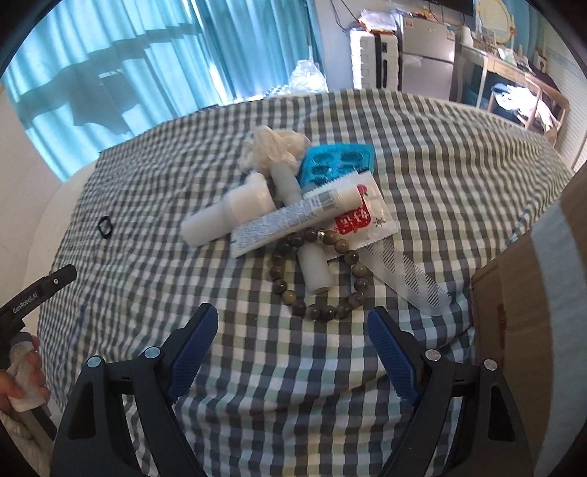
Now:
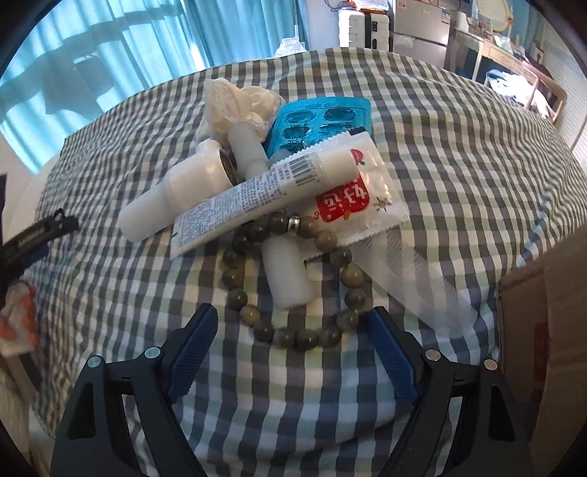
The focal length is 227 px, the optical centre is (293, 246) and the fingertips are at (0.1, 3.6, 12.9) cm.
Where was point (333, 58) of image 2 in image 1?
[347, 100]
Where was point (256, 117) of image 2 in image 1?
[290, 156]
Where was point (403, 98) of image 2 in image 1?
[402, 135]
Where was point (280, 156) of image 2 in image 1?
[309, 188]
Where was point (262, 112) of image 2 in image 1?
[295, 152]
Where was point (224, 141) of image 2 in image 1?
[266, 173]
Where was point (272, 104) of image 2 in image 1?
[303, 147]
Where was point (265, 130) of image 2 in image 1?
[297, 167]
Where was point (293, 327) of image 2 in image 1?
[319, 306]
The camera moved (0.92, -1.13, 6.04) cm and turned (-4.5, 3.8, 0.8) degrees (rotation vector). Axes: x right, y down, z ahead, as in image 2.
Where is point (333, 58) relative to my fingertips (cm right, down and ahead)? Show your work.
Match in image 1: (347, 100)
Lens distortion: too large to triangulate
Depth ≈ 19.1 cm
Right of the camera ≈ 4.6 cm
Down from the camera ≈ -21.5 cm
From the fingertips = (right, down, depth) − fingertips = (4.6, -21.5, 19.1) − (0.1, 3.6, 12.9) = (4.5, -25.1, 6.2) cm
Between the fingers? no
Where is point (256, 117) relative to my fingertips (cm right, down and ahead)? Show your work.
Match in image 1: (290, 156)
Lens distortion: too large to triangulate
Depth ≈ 14.3 cm
Right of the camera ≈ -2.7 cm
Down from the camera ≈ -9.3 cm
From the fingertips = (right, down, depth) − fingertips = (-2.7, -9.3, 14.3) − (0.1, 3.6, 12.9) = (-2.8, -12.9, 1.4) cm
Between the fingers? no
